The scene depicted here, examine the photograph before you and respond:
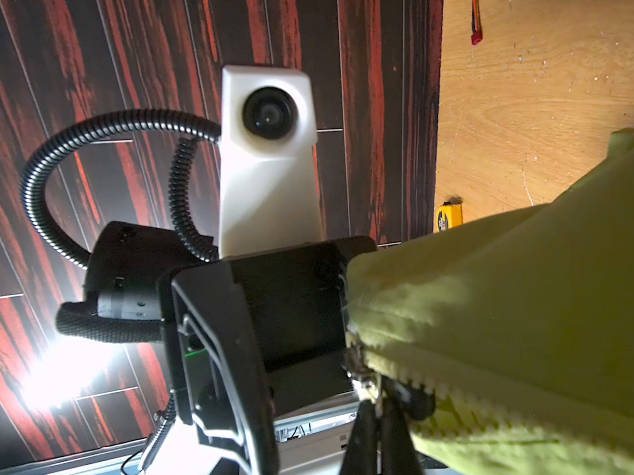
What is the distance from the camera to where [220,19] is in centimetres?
52.6

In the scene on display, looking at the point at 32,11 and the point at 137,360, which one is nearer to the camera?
the point at 32,11

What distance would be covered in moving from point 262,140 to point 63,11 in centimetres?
55.9

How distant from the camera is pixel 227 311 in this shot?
11.9 centimetres

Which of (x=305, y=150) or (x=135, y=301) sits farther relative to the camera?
(x=135, y=301)

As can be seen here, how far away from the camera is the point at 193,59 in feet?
1.782

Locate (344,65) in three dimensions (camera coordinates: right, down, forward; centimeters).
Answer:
(5.1, -27.7, 55.8)

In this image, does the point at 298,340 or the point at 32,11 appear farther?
the point at 32,11

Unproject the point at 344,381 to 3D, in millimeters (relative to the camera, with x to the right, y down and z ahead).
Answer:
(14, 63, 155)

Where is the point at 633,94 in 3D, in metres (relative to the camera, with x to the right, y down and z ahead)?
(0.227, -0.097, 0.198)

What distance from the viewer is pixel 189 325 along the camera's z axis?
136 millimetres

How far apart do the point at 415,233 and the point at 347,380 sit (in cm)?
56.9

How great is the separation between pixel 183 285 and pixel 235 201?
39 millimetres

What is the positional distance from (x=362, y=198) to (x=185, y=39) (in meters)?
0.374

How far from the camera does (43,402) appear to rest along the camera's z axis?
2.445 ft

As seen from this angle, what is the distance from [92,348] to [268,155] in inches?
28.78

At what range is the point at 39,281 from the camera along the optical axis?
65.4 cm

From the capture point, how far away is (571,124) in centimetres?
25.4

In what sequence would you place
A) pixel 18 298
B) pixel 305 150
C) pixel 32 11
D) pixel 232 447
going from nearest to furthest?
pixel 232 447
pixel 305 150
pixel 32 11
pixel 18 298

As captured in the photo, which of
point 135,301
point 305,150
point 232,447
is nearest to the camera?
point 232,447

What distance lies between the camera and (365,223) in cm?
66.7

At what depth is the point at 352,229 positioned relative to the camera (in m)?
0.670

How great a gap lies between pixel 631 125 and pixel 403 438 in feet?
0.894
